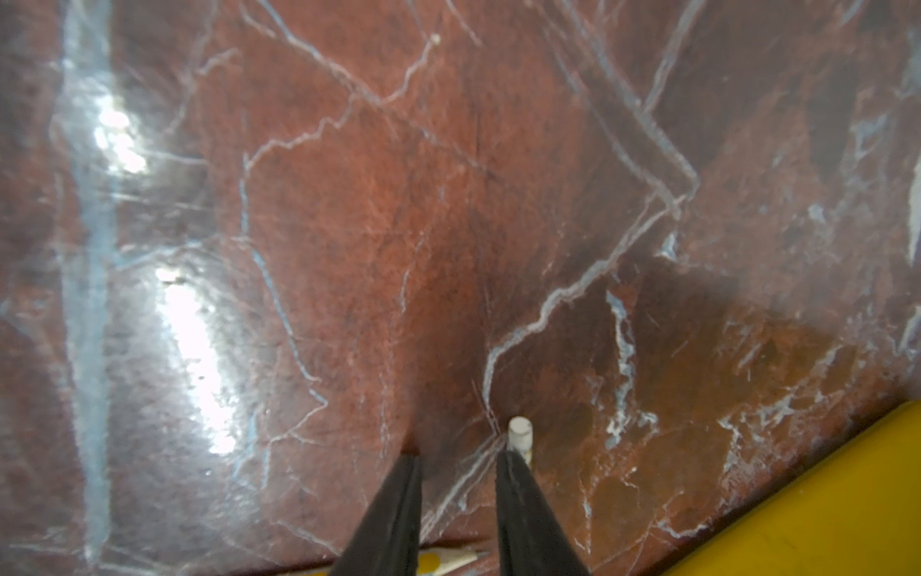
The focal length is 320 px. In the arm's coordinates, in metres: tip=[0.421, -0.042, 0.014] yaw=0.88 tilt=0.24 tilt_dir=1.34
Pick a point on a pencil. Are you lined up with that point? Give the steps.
Pencil: pixel (519, 432)
Going straight down, the gripper lands at: (456, 457)
Error right in the picture ~ 0.019 m
Error up in the picture ~ 0.008 m
Picture right, in the arm's axes = (cos(yaw), sin(yaw)) = (cos(0.88), sin(0.88)) = (0.637, 0.771)
Picture up, in the arm's axes = (-sin(yaw), cos(yaw)) = (-0.771, 0.637)
Move = error right * picture right + error up * picture up = 0.019 * (0.637, 0.771) + 0.008 * (-0.771, 0.637) = (0.006, 0.020) m
Goal = tip + move = (0.421, -0.042) + (0.006, 0.020) = (0.427, -0.022) m
Length of the move = sqrt(0.006**2 + 0.020**2) = 0.021 m
Lined up (within 0.02 m)? 0.021 >= 0.02, so no
